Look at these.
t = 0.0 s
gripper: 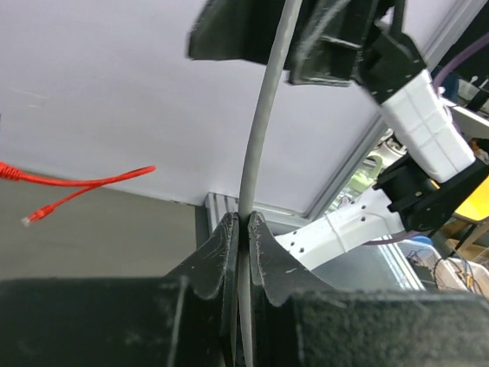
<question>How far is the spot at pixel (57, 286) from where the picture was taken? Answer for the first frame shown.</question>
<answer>35 mm</answer>
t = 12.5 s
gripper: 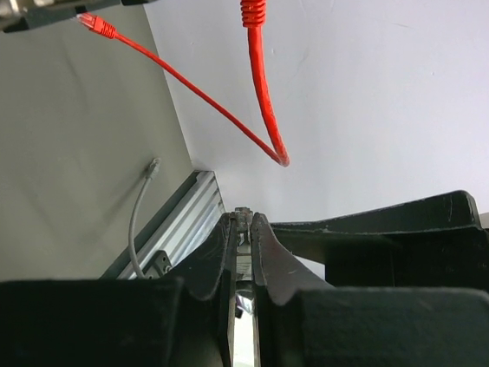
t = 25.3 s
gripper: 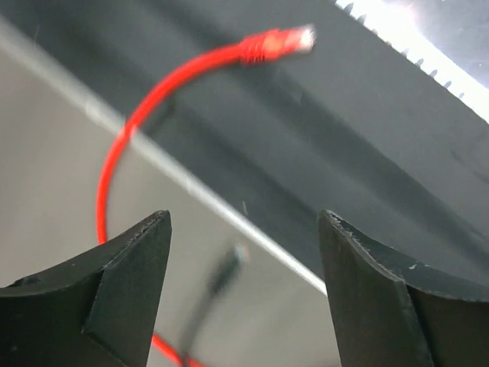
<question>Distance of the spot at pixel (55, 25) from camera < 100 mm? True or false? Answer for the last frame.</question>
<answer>False</answer>
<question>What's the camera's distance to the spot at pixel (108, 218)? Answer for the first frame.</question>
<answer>659 mm</answer>
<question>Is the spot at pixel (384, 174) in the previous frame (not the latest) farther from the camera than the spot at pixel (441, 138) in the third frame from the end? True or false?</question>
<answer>True</answer>
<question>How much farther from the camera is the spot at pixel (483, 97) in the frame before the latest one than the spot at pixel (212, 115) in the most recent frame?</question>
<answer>238 mm</answer>
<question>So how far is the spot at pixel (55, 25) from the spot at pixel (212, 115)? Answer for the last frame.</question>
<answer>131 mm</answer>
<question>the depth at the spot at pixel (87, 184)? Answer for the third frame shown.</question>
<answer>255 mm</answer>
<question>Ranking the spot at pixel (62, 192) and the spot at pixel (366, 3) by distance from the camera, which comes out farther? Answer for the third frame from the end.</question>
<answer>The spot at pixel (62, 192)</answer>
